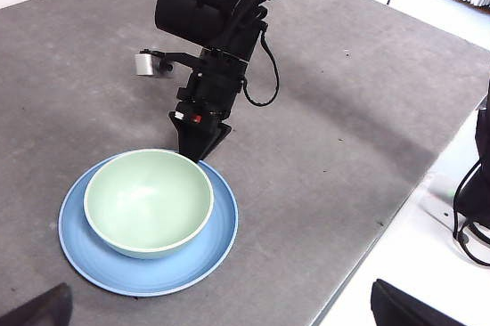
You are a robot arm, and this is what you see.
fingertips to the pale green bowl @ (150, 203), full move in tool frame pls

Left: 9.2 cm, down: 11.3 cm, forward: 36.0 cm.

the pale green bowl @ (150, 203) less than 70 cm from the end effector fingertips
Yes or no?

Yes.

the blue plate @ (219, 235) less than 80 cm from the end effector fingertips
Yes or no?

Yes.

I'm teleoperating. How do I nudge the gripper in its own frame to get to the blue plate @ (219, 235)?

Left: 0.5 cm, down: 14.0 cm, forward: 32.5 cm.

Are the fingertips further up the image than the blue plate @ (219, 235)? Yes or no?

No.

